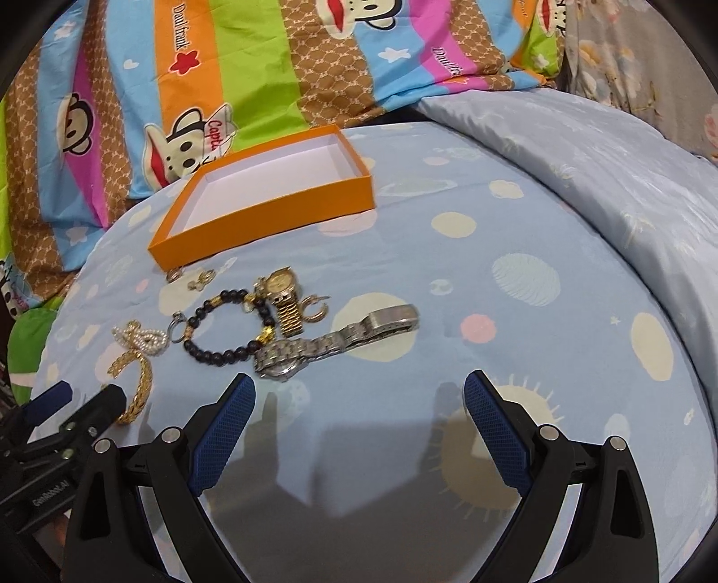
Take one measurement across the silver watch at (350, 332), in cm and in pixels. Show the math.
Real span ≈ 9.1 cm
Edge pixels: (255, 370), (415, 307)
Apparent span = sqrt((415 - 255)^2 + (370 - 307)^2) = 172 px
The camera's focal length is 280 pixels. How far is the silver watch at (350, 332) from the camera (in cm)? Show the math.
Distance from the camera = focal length * real span / apparent span = 280 * 9.1 / 172 = 14.8 cm
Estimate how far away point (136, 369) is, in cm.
14.9
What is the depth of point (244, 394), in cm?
10.0
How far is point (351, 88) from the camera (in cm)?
39.0
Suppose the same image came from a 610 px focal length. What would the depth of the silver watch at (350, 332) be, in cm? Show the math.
Distance from the camera = focal length * real span / apparent span = 610 * 9.1 / 172 = 32.3 cm
